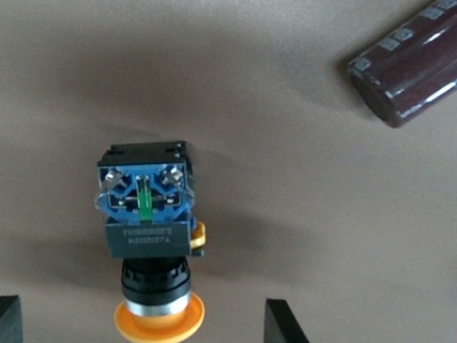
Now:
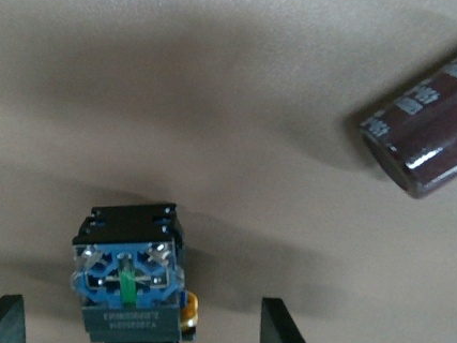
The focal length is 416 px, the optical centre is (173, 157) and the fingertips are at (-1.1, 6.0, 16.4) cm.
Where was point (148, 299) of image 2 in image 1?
[162, 216]
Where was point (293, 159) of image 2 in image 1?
[289, 100]
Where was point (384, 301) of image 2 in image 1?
[370, 234]
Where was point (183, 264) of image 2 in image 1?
[193, 188]
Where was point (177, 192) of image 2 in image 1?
[186, 132]
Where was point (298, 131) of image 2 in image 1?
[294, 74]
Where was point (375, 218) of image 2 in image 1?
[361, 153]
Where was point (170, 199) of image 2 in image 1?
[181, 138]
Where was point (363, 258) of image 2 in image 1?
[351, 192]
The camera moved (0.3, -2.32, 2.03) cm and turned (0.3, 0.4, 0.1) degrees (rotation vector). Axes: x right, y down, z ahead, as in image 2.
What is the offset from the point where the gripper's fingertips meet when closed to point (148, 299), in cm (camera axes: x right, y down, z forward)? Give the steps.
In image 1: (162, 216)
Lens distortion: small
With the camera's turn undone = (162, 216) rotated by (-0.3, -0.4, -0.1) degrees = (159, 218)
Disparity in y = 218 - 299 = -81 px
Pixels from centre = 218 - 157 = 61 px
Depth = (focal length · move down - pixels from centre · move ahead) / disparity = (416 · (-2.32) - 61 · 2.03) / (-81) = (-965.12 - 123.83) / (-81) = -1088.95 / (-81) = 13.4 cm
Right of the camera = (x - centre x) · depth / focal length = (148 - 173) · 13.4 / 416 = -0.8 cm
Down from the camera = (y - centre y) · depth / focal length = (299 - 157) · 13.4 / 416 = 4.6 cm
From the fingertips = (right, down, depth) - fingertips = (-0.8, 4.6, 13.4) - (-1.1, 6.0, 16.4) = (0.3, -1.4, -3.0) cm
Between the fingers? maybe
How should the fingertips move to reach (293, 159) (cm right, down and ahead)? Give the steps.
In image 1: (289, 100)
Lens distortion: small
With the camera's turn undone = (289, 100) rotated by (-0.3, -0.4, -0.1) degrees = (286, 102)
Disparity in y = 102 - 159 = -57 px
Pixels from centre = 102 - 157 = -55 px
Depth = (focal length · move down - pixels from centre · move ahead) / disparity = (416 · (-2.32) - (-55) · 2.03) / (-57) = (-965.12 - (-111.65)) / (-57) = -853.47 / (-57) = 15.0 cm
Right of the camera = (x - centre x) · depth / focal length = (293 - 173) · 15.0 / 416 = 4.3 cm
Down from the camera = (y - centre y) · depth / focal length = (159 - 157) · 15.0 / 416 = 0.1 cm
From the fingertips = (right, down, depth) - fingertips = (4.3, 0.1, 15.0) - (-1.1, 6.0, 16.4) = (5.4, -5.9, -1.4) cm
Between the fingers? no
